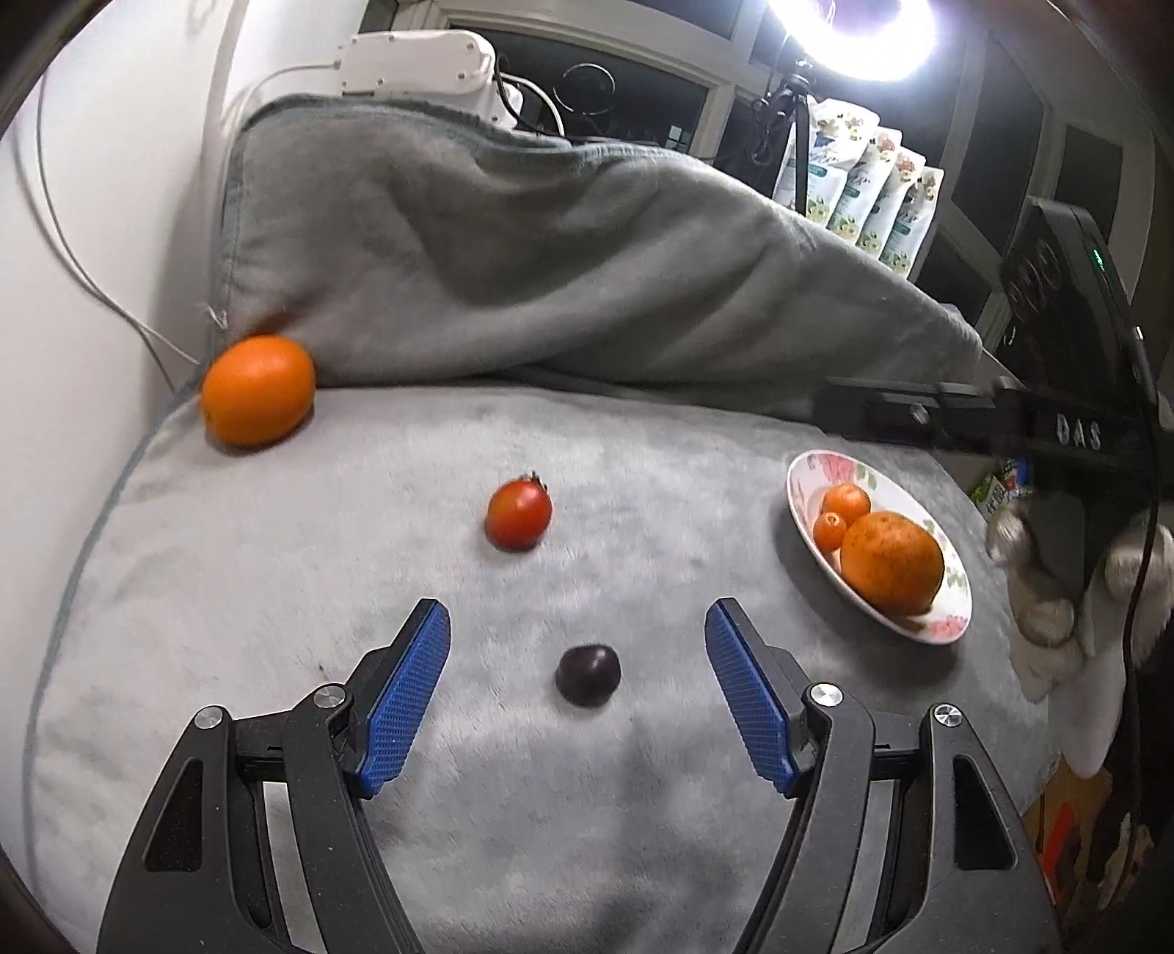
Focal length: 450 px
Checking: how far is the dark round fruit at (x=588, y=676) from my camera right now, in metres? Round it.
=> Roughly 0.16 metres
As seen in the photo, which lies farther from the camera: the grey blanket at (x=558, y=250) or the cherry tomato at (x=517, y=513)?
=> The grey blanket
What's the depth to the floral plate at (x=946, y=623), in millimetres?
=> Roughly 215 millimetres
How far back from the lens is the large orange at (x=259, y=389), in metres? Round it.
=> Roughly 0.20 metres
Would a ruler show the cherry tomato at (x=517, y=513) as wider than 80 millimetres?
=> No
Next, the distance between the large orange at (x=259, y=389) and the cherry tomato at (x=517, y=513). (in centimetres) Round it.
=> Roughly 16 centimetres
